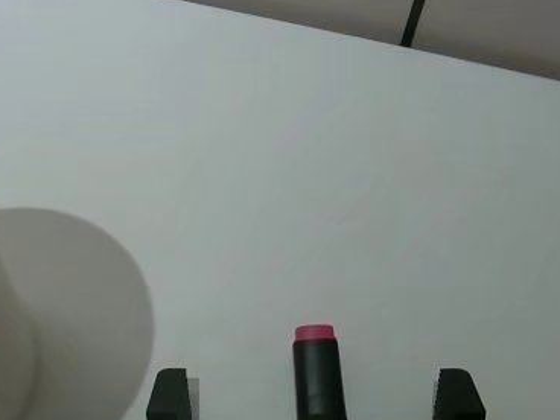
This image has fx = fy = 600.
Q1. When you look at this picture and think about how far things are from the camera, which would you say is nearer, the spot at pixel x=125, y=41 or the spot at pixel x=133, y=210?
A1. the spot at pixel x=133, y=210

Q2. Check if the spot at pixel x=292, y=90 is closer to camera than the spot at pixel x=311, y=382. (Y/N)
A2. N

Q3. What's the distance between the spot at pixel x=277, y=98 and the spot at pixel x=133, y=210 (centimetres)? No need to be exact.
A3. ~8 centimeters

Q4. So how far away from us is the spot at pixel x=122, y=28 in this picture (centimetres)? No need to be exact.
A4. ~26 centimeters

